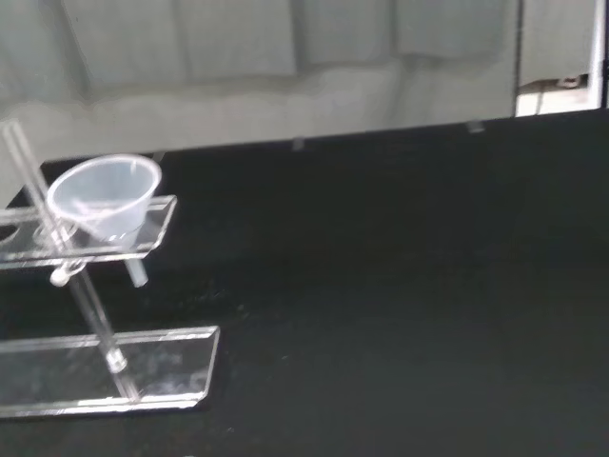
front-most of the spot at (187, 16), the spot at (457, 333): the spot at (457, 333)
